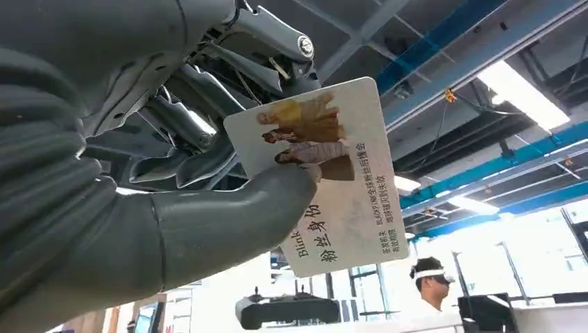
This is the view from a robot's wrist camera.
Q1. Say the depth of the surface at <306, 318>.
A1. roughly 55.0 centimetres

